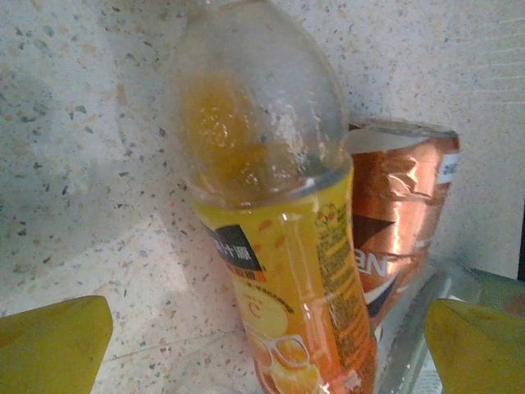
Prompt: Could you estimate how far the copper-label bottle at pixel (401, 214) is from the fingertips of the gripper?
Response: That's about 9.3 cm.

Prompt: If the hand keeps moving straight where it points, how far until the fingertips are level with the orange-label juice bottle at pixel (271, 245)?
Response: 1.8 cm forward.

